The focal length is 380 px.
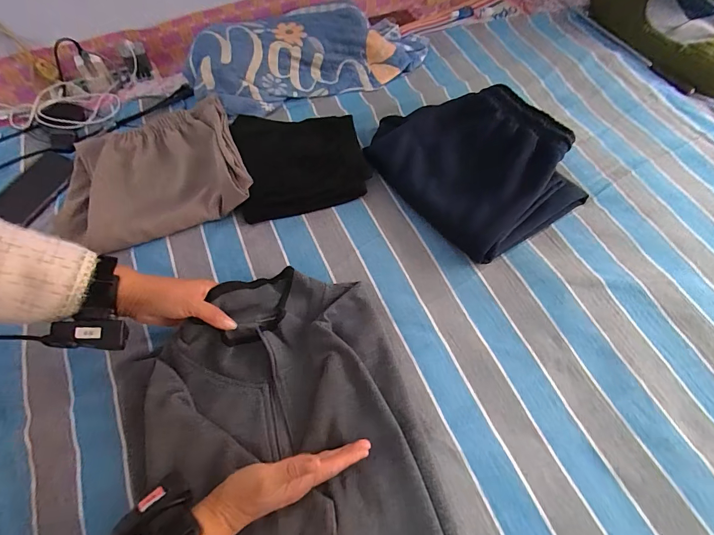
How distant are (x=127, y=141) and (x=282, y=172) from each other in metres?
0.274

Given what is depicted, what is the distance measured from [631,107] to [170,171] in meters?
0.904

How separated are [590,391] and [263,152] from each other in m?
0.635

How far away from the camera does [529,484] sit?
474mm

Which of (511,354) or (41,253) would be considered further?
(511,354)

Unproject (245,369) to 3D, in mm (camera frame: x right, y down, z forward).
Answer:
(-146, 134, 501)

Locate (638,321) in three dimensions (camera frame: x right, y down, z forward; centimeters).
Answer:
(41.9, 8.0, 57.1)

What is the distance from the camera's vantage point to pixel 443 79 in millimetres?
826

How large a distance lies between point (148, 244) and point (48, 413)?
0.258m

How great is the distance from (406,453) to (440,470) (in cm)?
4.4

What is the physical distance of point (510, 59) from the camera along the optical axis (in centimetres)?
85.8

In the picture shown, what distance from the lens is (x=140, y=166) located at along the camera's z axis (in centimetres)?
64.5

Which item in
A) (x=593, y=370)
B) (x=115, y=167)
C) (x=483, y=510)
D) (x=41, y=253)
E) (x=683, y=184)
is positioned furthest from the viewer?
(x=683, y=184)

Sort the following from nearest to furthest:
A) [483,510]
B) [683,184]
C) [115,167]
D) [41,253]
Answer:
[41,253], [483,510], [115,167], [683,184]

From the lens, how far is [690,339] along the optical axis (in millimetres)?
554

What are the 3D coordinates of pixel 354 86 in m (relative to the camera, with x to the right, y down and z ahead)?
(-0.005, -0.380, 0.804)

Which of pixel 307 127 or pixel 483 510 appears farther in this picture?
pixel 307 127

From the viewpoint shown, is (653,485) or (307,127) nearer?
(653,485)

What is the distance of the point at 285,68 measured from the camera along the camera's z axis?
2.560 feet

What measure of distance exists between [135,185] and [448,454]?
624mm

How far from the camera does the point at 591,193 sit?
67.4 centimetres

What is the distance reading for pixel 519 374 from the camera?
20.94 inches

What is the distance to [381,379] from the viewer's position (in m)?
0.508
